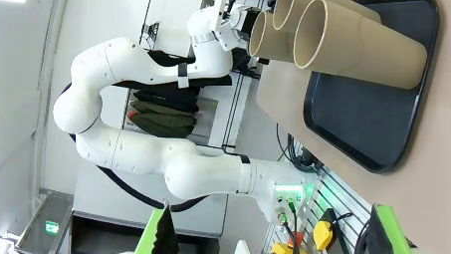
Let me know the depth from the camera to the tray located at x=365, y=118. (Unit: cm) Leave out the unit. 55.2
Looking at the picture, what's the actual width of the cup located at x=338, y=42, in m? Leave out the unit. 0.074
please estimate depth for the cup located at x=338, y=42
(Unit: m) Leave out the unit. 0.382
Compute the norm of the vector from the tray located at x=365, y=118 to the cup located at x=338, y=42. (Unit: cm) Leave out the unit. 20.6
